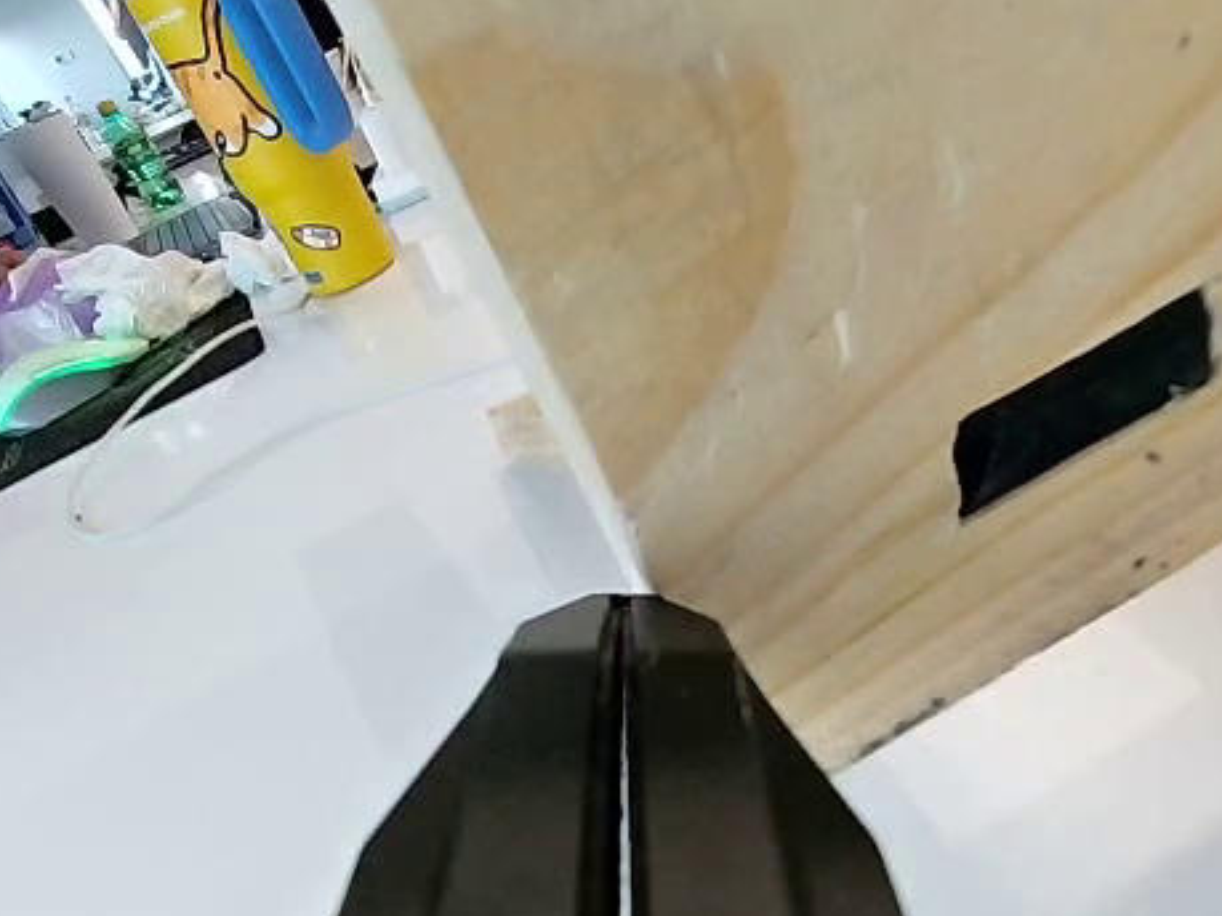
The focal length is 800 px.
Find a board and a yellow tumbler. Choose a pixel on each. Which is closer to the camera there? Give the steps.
Board: pixel (823, 153), depth ≈ 7.7 cm
Yellow tumbler: pixel (227, 25), depth ≈ 47.5 cm
Comparison: 7.7 < 47.5
Closer to the camera: board
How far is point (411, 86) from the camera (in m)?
0.068
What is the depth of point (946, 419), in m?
0.096
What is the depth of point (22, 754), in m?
0.278
